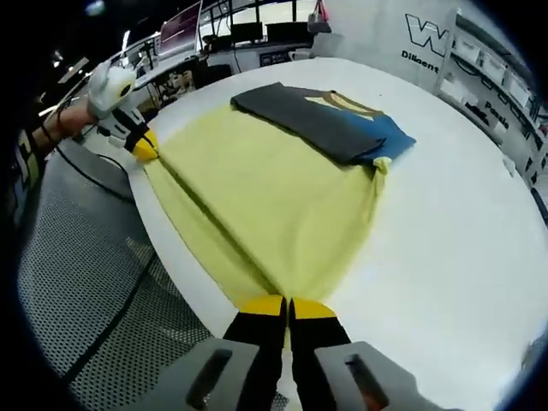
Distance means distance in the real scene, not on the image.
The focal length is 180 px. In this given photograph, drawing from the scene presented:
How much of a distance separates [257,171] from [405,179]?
19.1cm

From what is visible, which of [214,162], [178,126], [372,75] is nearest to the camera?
[214,162]

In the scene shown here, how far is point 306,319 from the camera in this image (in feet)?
0.260

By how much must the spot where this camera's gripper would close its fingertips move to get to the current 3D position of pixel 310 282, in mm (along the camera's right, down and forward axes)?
(9, -1, 8)

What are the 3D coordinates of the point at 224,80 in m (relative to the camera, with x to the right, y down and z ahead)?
(-0.200, -0.446, 0.459)

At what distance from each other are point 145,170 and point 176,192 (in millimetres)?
113

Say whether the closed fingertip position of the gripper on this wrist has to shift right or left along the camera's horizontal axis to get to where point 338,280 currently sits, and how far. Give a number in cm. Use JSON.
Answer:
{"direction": "right", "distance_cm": 3.3}

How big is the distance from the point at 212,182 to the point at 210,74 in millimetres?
2660

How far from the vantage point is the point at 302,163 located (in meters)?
0.210

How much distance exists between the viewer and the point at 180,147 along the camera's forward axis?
0.245 metres

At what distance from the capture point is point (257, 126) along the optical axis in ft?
0.855

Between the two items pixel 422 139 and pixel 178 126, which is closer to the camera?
pixel 422 139

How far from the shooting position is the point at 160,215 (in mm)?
179

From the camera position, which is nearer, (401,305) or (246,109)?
(401,305)

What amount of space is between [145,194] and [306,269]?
23.2 centimetres

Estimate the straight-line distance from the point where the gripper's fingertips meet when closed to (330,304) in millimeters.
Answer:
30

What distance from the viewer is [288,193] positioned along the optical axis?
0.186 metres

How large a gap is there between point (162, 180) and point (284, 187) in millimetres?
175

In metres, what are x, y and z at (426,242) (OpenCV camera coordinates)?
(0.154, 0.031, 0.150)

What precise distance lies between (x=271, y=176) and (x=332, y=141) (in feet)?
0.330

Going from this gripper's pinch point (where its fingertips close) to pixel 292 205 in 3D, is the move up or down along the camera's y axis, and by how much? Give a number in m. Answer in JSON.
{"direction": "up", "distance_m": 0.063}

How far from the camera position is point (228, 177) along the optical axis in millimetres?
202

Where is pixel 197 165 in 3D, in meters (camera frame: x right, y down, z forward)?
(-0.118, -0.065, 0.218)

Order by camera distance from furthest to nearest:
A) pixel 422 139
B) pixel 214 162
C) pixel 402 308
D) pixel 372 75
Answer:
pixel 372 75
pixel 422 139
pixel 214 162
pixel 402 308

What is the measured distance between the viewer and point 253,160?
8.48 inches

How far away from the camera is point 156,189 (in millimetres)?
202
